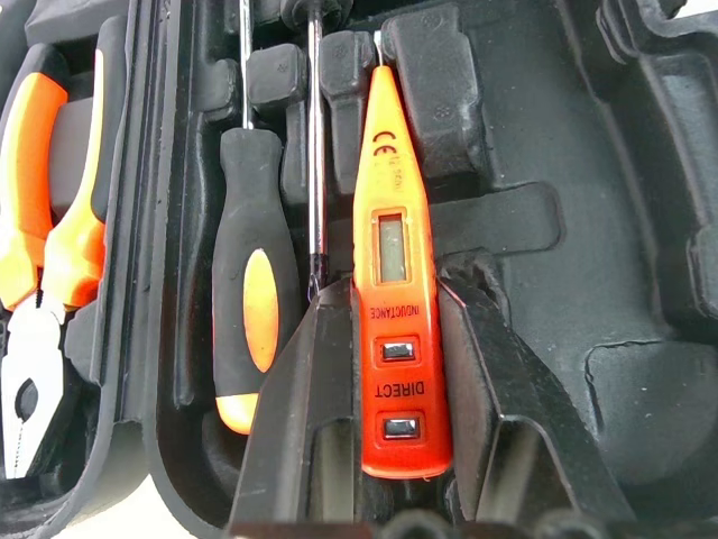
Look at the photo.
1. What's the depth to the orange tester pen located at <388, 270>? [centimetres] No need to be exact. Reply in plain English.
The orange tester pen located at <388, 270> sits 9 cm from the camera.
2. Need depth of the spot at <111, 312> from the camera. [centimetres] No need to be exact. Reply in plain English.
Measured from the camera, the spot at <111, 312> is 11 cm away.
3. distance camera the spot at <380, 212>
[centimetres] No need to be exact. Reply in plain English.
The range from the camera to the spot at <380, 212> is 10 cm.
